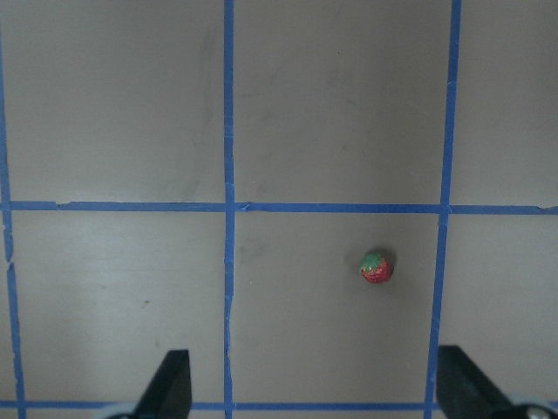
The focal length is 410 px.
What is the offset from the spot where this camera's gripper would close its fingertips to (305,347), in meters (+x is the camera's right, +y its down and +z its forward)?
(0.017, 0.100, 0.306)

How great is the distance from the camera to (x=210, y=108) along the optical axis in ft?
1.397

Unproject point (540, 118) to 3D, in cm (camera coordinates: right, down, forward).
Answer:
(27.9, -9.9, 43.1)

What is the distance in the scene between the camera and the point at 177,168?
43.4 cm

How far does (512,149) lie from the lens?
43.5cm

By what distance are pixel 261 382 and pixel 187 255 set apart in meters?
0.172

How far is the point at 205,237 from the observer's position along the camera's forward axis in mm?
446

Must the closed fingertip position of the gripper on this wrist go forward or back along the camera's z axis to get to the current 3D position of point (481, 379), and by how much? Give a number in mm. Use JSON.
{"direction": "back", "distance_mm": 41}

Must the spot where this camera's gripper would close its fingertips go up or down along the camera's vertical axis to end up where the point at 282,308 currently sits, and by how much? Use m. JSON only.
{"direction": "down", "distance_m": 0.053}

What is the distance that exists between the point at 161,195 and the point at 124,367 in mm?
205

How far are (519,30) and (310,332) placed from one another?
1.287 ft

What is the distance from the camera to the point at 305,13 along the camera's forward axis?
1.357 feet

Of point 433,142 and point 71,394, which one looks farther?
point 71,394

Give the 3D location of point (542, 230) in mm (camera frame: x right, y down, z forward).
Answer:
(292, 21, 448)

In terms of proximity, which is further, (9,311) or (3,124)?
(9,311)

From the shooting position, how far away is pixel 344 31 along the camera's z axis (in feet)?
1.366

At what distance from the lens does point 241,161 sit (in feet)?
1.425

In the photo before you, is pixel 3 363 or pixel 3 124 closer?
pixel 3 124

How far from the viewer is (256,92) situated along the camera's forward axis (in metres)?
0.424

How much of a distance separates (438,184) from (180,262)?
29.5 centimetres

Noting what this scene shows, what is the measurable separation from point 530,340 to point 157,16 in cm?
54.6

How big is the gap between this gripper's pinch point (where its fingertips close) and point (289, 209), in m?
0.288

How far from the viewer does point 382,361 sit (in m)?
0.470

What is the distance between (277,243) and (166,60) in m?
0.225

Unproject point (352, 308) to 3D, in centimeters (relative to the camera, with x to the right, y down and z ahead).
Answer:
(8.2, 11.1, 46.0)
